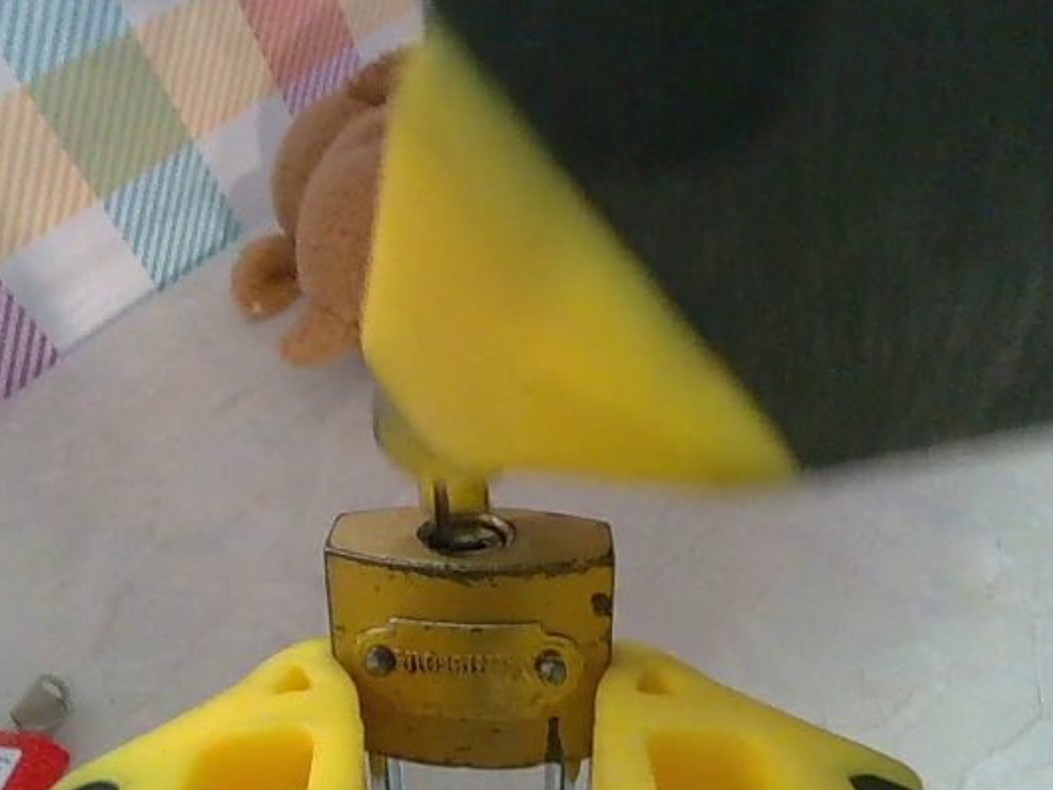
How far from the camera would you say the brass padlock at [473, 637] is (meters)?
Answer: 0.078 m.
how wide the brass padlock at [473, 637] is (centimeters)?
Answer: 3.0 cm.
